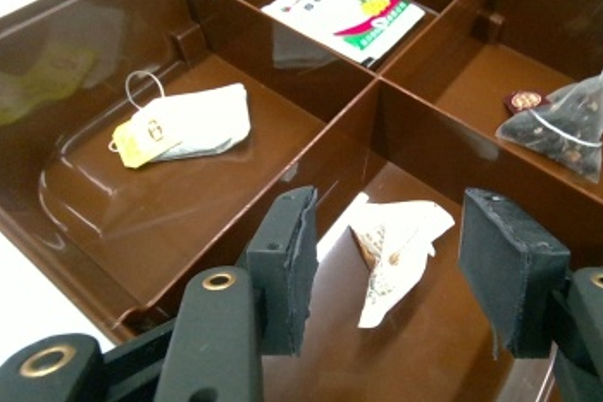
### Teleop here, how wide is the yellow tag near (142, 140) so I can set the jaws?
2.3 cm

